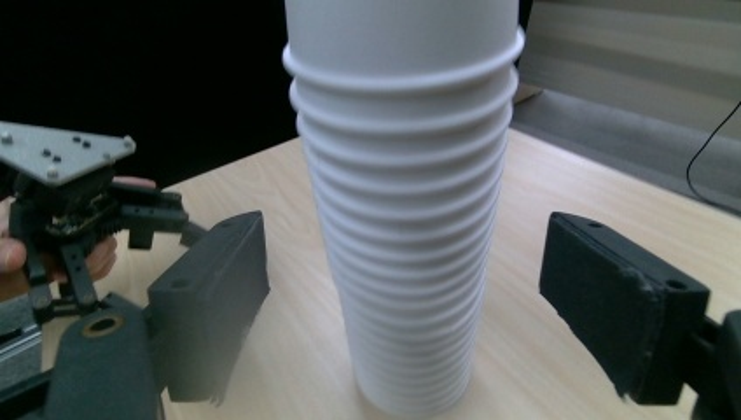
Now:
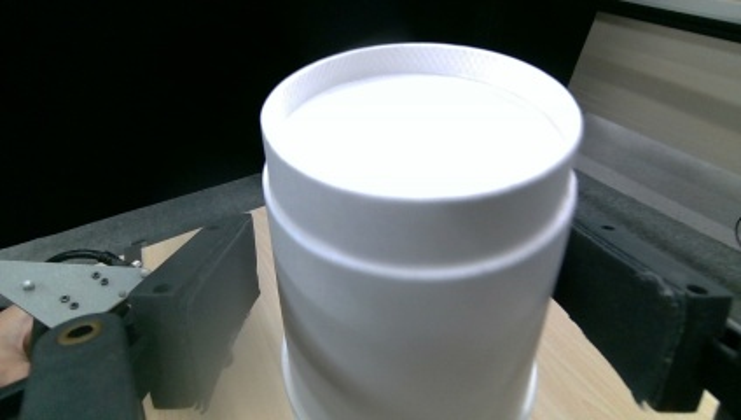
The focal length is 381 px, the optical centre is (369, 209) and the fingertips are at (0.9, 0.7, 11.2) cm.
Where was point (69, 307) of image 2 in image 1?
[51, 160]
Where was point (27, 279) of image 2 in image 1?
[4, 131]
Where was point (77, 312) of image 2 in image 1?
[61, 165]
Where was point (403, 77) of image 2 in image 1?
out of view
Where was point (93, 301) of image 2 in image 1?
[76, 159]
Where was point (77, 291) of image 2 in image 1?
[59, 149]
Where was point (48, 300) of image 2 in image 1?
[28, 153]
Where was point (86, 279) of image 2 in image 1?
[68, 143]
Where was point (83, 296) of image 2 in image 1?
[65, 153]
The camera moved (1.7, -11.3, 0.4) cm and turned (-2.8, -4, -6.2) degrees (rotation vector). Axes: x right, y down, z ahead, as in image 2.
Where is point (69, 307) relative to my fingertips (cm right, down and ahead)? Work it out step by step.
In image 1: (51, 160)
Lens distortion: small
Without the rotation = (51, 160) rotated by (2.8, 4, 6.2) degrees = (99, 113)
Parallax in y = 113 - 307 = -194 px
Pixels from centre = 113 - 209 = -96 px
Depth = (focal length * move down - pixels from centre * move ahead) / parallax = (381 * (-11.3) - (-96) * 0.4) / (-194) = (-4305.3 - (-38.4)) / (-194) = -4266.9 / (-194) = 22.0 cm
Right of the camera ~ -17.6 cm
Down from the camera ~ 5.7 cm
From the fingertips = (right, down, depth) - fingertips = (-17.6, 5.7, 22.0) - (0.9, 0.7, 11.2) = (-18.5, 5.0, 10.8) cm
If I closed now, would that point be between the fingertips? no
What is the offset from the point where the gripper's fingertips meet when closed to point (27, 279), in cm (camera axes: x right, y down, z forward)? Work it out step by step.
In image 1: (4, 131)
Lens distortion: small
Without the rotation = (4, 131) rotated by (2.8, 4, 6.2) degrees = (58, 81)
Parallax in y = 81 - 279 = -198 px
Pixels from centre = 81 - 209 = -128 px
Depth = (focal length * move down - pixels from centre * move ahead) / parallax = (381 * (-11.3) - (-128) * 0.4) / (-198) = (-4305.3 - (-51.2)) / (-198) = -4254.1 / (-198) = 21.5 cm
Right of the camera ~ -19.5 cm
Down from the camera ~ 4.0 cm
From the fingertips = (right, down, depth) - fingertips = (-19.5, 4.0, 21.5) - (0.9, 0.7, 11.2) = (-20.4, 3.3, 10.3) cm
If I closed now, would that point be between the fingertips? no
